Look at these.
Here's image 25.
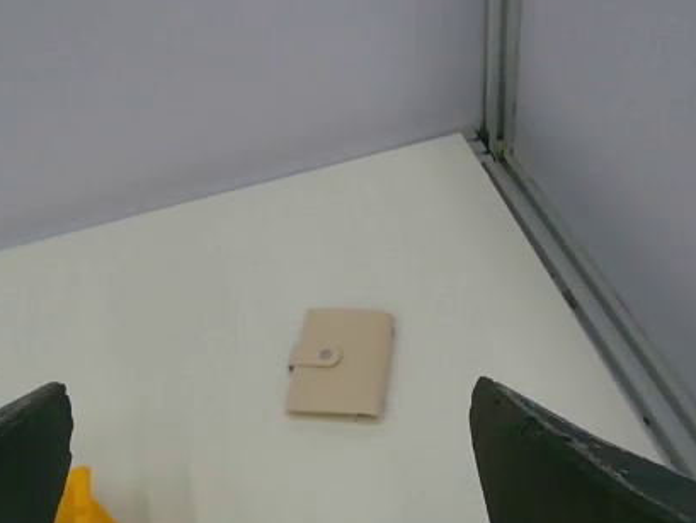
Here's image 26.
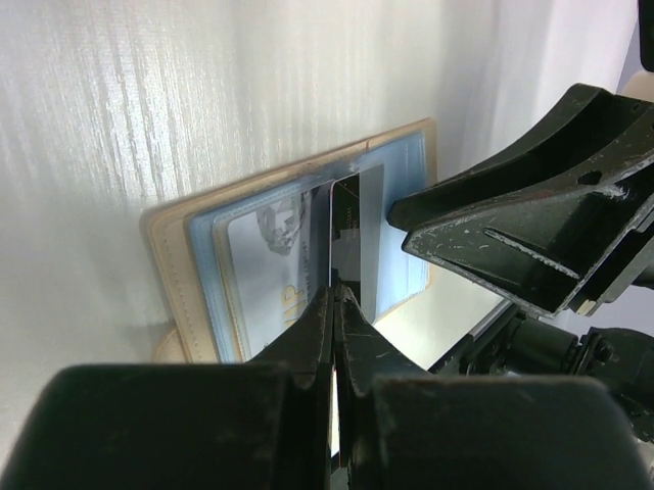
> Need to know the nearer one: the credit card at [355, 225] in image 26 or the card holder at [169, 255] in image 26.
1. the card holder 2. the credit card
1.
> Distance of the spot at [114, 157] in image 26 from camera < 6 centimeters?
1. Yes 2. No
2.
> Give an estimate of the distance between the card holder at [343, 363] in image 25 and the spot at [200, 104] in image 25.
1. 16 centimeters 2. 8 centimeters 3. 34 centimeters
3.
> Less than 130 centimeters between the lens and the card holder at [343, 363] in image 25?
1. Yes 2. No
1.
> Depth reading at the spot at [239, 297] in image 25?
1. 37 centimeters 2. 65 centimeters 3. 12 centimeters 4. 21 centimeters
2.
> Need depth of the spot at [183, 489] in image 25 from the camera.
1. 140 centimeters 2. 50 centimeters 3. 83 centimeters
2.
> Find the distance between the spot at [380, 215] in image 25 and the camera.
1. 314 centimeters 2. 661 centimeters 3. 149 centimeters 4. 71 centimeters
4.
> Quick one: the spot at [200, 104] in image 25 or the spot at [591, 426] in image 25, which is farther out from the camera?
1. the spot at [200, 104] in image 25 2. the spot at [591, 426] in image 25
1.
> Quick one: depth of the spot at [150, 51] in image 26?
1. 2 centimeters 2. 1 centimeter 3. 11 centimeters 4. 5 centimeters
3.
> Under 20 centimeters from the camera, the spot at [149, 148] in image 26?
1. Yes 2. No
1.
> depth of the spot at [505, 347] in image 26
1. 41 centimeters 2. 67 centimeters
1.
